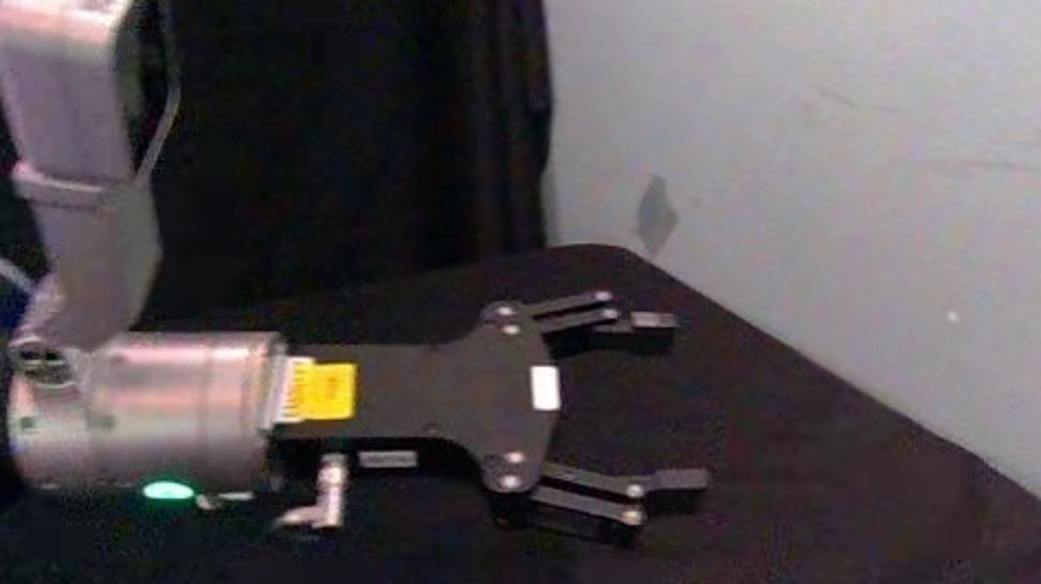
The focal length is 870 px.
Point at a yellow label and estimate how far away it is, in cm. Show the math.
Position in the image: (321, 389)
Opposite edges: (288, 391), (354, 391)
Size in pixels = 354 - 288 = 66 px
True size ≈ 2.2 cm
Depth = focal length * true size / size in pixels = 870 * 2.2 / 66 = 29.0 cm
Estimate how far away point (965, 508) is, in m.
0.465
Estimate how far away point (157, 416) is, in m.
0.273
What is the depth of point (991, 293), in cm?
47.9
